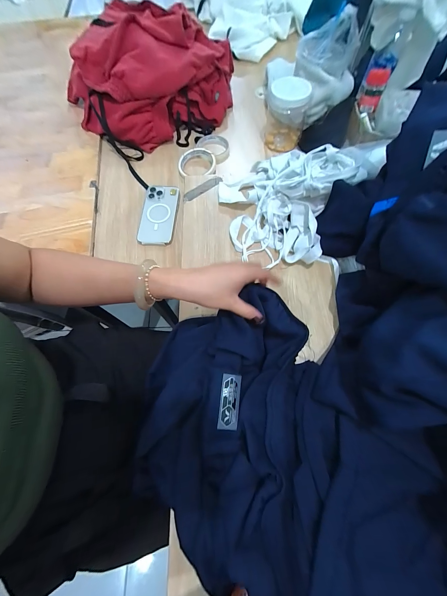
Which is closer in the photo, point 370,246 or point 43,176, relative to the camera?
point 370,246

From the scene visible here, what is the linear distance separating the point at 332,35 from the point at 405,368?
0.718 m

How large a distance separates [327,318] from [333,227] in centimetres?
15.8

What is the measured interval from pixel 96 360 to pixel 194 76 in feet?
2.357

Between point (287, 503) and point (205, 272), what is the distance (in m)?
0.284

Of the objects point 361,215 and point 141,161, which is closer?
point 361,215

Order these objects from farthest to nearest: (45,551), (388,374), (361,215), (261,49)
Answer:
(261,49) > (361,215) > (45,551) > (388,374)

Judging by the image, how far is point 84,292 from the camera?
30.8 centimetres

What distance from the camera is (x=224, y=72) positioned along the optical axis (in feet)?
2.099

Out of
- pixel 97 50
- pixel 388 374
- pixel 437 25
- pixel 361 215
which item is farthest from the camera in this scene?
pixel 97 50

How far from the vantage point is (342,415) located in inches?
11.03

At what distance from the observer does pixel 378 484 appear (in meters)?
0.242

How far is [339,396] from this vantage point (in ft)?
0.944

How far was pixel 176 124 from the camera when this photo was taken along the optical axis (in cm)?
65.9

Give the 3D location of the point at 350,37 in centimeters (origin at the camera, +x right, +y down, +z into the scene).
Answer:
(29.3, -59.9, 54.5)

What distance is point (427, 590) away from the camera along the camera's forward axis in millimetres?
197

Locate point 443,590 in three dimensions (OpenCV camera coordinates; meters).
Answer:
(0.179, 0.237, 0.192)

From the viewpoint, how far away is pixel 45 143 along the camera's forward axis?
0.643 m

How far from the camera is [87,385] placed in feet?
1.065

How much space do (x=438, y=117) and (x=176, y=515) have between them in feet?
2.059

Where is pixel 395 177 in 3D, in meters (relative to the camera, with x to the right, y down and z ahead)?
(0.250, -0.174, 0.343)

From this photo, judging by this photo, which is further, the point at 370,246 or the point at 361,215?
the point at 361,215

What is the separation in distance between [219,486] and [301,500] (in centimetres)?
9.4
